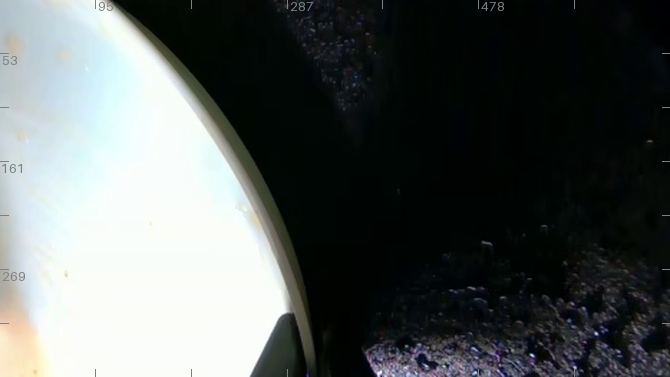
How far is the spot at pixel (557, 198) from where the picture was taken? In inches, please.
Approx. 3.3 inches.

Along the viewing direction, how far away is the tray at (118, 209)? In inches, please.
Approx. 4.0 inches.

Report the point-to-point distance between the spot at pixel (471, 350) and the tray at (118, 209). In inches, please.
Approx. 3.2 inches.

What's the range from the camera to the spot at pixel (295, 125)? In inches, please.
Approx. 3.6 inches.

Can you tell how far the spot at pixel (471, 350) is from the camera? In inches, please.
Approx. 3.8 inches.

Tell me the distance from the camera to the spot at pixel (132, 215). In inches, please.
Approx. 4.0 inches.

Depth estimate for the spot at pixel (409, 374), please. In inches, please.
Approx. 4.0 inches.

